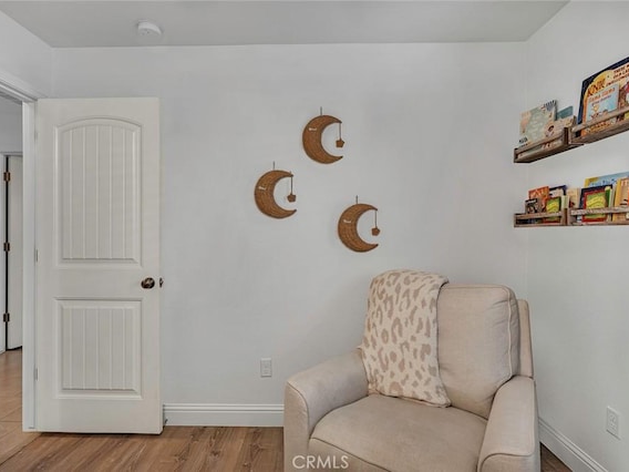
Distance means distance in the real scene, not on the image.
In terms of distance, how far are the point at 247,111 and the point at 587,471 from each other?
265 cm

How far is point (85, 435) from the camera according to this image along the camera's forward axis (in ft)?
8.09

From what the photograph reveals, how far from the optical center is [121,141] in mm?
2463

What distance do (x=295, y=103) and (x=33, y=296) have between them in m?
2.02

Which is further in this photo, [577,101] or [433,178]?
[433,178]

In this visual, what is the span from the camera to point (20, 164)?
14.1ft

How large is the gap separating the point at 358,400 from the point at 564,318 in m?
1.20

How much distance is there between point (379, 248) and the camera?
2.61 meters

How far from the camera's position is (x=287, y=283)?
262 cm

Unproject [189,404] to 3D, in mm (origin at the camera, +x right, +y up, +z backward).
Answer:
(-790, -1071, -2603)

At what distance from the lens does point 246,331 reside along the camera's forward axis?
2.62 metres

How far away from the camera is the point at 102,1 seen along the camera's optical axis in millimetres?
2105

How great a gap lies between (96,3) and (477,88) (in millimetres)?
2223

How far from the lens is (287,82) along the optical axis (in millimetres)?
2599

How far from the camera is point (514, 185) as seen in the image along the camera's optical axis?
2.61 metres

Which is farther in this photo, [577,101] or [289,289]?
[289,289]

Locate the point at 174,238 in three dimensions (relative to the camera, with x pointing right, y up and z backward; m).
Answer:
(-0.89, -0.02, -2.61)

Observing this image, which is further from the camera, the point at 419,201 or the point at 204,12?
the point at 419,201

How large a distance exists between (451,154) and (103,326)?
94.0 inches

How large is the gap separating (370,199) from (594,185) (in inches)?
45.6

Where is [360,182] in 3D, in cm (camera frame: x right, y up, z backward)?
(29, 34, -261)
